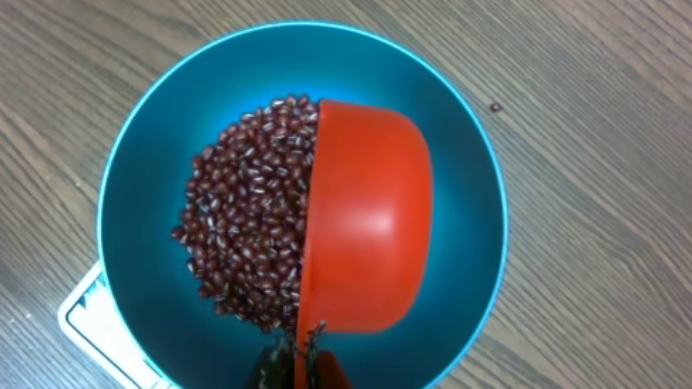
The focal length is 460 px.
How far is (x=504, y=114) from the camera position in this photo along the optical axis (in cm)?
30.1

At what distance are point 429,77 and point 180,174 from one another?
129mm

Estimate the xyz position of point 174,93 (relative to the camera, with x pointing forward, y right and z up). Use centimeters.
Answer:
(19.4, -7.4, 4.3)

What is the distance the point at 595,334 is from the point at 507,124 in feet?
0.468

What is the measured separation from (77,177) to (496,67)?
0.896ft

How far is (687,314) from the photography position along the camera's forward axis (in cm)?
30.6

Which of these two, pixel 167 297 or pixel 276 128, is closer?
pixel 167 297

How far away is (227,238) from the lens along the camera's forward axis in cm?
23.1

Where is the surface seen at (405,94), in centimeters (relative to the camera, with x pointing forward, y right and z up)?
(21.7, 2.7, 4.6)

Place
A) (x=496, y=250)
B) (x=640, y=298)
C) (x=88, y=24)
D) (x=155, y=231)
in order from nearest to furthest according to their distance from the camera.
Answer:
(x=496, y=250), (x=155, y=231), (x=88, y=24), (x=640, y=298)

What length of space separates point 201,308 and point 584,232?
0.237m

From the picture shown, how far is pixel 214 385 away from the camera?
0.192m

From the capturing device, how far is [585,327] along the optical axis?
30.0 cm

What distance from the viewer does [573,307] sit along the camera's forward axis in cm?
29.9

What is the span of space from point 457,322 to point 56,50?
0.284 meters

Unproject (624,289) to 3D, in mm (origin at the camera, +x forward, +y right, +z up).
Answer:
(303, 175, -60)

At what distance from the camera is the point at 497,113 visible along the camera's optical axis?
301 millimetres

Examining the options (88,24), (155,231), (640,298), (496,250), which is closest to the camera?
(496,250)

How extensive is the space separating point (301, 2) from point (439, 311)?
0.205 metres

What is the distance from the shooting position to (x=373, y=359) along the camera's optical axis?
0.220m

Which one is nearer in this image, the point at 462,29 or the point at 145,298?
the point at 145,298

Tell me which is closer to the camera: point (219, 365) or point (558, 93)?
point (219, 365)

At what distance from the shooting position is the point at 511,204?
0.299m
